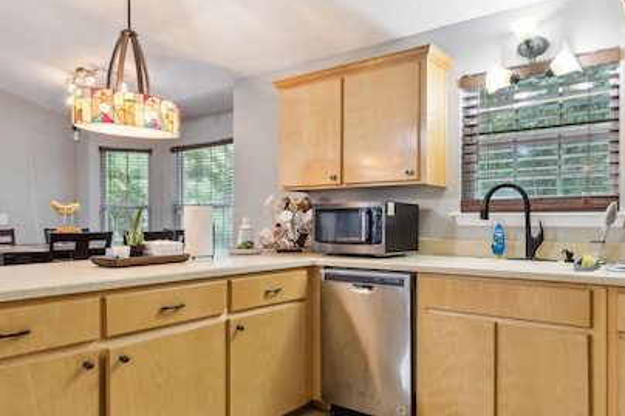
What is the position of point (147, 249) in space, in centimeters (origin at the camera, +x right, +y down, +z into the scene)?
(-78, 21, 227)

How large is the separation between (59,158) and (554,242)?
579 cm

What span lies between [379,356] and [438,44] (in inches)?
75.8

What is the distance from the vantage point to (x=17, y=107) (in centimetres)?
569

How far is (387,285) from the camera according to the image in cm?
218

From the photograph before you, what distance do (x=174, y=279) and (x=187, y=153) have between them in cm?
421

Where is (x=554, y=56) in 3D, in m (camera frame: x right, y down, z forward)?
(1.32, -0.82, 2.29)

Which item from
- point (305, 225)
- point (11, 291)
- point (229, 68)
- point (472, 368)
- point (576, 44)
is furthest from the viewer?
point (229, 68)

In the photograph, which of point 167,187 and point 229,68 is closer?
point 229,68

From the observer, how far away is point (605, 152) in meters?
2.13

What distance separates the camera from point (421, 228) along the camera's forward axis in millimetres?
2781

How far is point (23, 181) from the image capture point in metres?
5.68

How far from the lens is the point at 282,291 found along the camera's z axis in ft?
7.63

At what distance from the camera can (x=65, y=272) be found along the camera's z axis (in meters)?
1.87

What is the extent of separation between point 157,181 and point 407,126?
4.37m

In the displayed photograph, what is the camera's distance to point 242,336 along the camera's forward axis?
2117 millimetres

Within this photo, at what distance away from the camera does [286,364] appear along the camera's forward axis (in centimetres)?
235

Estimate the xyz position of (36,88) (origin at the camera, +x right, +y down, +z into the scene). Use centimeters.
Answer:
(-291, -126, 530)

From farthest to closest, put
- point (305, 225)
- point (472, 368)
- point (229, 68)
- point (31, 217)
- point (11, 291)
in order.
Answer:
point (31, 217)
point (229, 68)
point (305, 225)
point (472, 368)
point (11, 291)

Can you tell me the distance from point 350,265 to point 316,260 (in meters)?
0.22

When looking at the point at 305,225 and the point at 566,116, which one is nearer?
the point at 566,116

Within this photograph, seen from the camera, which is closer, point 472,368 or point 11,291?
point 11,291

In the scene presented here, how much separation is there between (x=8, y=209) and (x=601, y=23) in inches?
237
